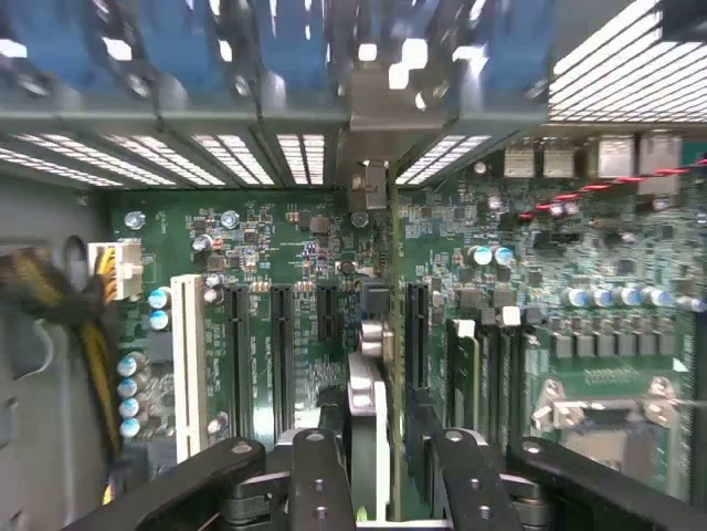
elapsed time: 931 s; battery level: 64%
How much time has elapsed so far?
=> 931 s
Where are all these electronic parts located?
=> Inside an open metal computer case.
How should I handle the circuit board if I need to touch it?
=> Ground yourself and hold it by the edges.
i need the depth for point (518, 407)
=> 8.1 in
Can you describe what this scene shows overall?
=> A green circuit board crowded with slots, capacitors and connectors sits inside a metal computer case. Shiny slotted metal panels run along the top of the view, and cables bundled in black and yellow hang at the left. Dark gripper fingers reach in from the bottom edge.
